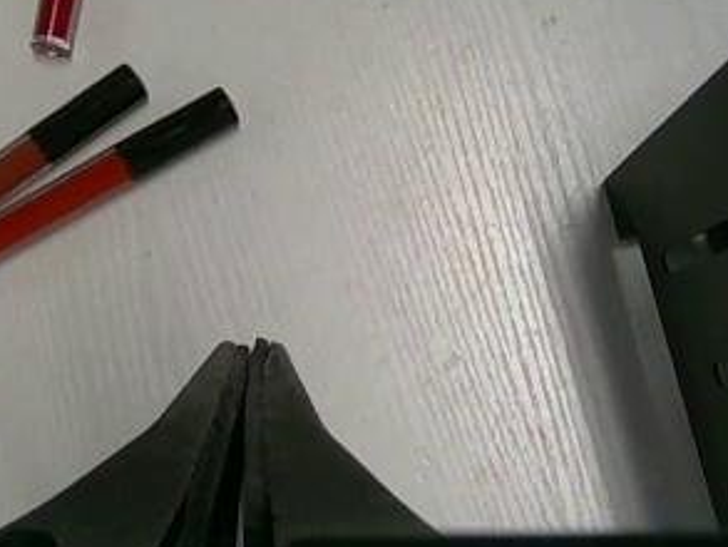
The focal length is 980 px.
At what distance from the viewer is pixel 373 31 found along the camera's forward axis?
0.313 metres

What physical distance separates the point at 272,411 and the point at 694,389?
0.610 feet

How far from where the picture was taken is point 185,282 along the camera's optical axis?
0.302 meters

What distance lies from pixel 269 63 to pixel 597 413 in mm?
149

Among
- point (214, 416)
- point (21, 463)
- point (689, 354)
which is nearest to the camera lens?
point (214, 416)

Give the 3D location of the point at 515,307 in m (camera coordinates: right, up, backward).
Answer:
(0.046, -0.010, -0.301)

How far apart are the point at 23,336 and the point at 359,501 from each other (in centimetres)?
23.7

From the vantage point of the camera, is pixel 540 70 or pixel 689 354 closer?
pixel 689 354

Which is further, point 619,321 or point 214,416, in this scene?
point 619,321

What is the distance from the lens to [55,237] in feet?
1.000

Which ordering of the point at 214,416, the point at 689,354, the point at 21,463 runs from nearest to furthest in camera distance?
1. the point at 214,416
2. the point at 689,354
3. the point at 21,463

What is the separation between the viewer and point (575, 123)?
0.308 meters

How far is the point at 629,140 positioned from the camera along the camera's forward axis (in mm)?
308

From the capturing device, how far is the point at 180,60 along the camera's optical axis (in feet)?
1.026

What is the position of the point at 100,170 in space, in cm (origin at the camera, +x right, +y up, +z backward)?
(-8.2, 3.2, -29.9)

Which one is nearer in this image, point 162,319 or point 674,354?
point 674,354

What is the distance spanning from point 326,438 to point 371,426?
7.55 inches

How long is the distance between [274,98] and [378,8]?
0.045m

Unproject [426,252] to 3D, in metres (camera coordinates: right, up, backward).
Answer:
(0.019, 0.007, -0.303)

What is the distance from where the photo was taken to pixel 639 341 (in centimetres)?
29.9

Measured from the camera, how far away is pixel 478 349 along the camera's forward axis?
0.299 metres

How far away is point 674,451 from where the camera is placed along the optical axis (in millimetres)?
295

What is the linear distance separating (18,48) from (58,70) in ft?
0.053
